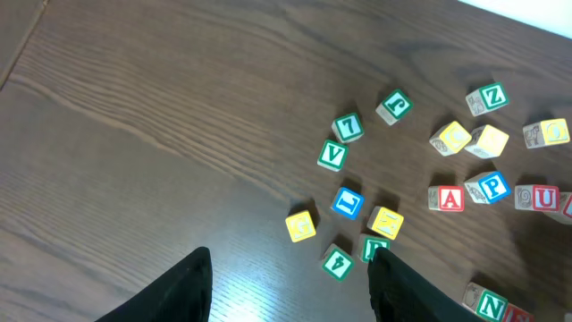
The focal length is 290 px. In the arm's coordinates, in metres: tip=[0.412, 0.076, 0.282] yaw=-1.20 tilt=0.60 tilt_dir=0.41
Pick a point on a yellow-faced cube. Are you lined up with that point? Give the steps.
Yellow-faced cube: at (298, 222)
Spot straight below the gripper: (292, 219)
Gap right in the image ≈ 0.007 m
Gap up in the image ≈ -0.003 m
Image right, in the arm's axes = (cos(yaw), sin(yaw)) = (cos(-1.20), sin(-1.20)) = (0.362, -0.932)
Image up, in the arm's axes = (-sin(yaw), cos(yaw)) = (0.932, 0.362)
Move = gap right · image right + gap up · image up = 0.007 · (0.362, -0.932) + (-0.003) · (0.932, 0.362) = (0.000, -0.008) m
Target = tip + move = (0.412, 0.076) + (0.000, -0.008) = (0.412, 0.068) m
Distance to move = √(0.000² + (-0.008)²) = 0.008 m
Lined up (within 0.02 m)? 0.008 < 0.02, so yes
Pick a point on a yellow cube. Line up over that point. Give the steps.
Yellow cube: at (386, 220)
Spot straight below the gripper: (292, 219)
Gap right in the image ≈ 0.112 m
Gap up in the image ≈ 0.001 m
Image right, in the arm's axes = (cos(yaw), sin(yaw)) = (cos(-1.20), sin(-1.20)) = (0.362, -0.932)
Image up, in the arm's axes = (-sin(yaw), cos(yaw)) = (0.932, 0.362)
Move = gap right · image right + gap up · image up = 0.112 · (0.362, -0.932) + 0.001 · (0.932, 0.362) = (0.041, -0.104) m
Target = tip + move = (0.412, 0.076) + (0.041, -0.104) = (0.453, -0.028) m
Distance to move = √(0.041² + (-0.104)²) = 0.112 m
Lined up before the move (within 0.02 m)? 0.112 ≥ 0.02, so no
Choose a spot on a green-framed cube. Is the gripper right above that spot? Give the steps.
Green-framed cube: at (346, 125)
Spot straight below the gripper: (292, 219)
Gap right in the image ≈ 0.066 m
Gap up in the image ≈ 0.116 m
Image right, in the arm's axes = (cos(yaw), sin(yaw)) = (cos(-1.20), sin(-1.20)) = (0.362, -0.932)
Image up, in the arm's axes = (-sin(yaw), cos(yaw)) = (0.932, 0.362)
Move = gap right · image right + gap up · image up = 0.066 · (0.362, -0.932) + 0.116 · (0.932, 0.362) = (0.132, -0.020) m
Target = tip + move = (0.412, 0.076) + (0.132, -0.020) = (0.544, 0.056) m
Distance to move = √(0.132² + (-0.020)²) = 0.134 m
Lined up (within 0.02 m)? 0.134 ≥ 0.02, so no
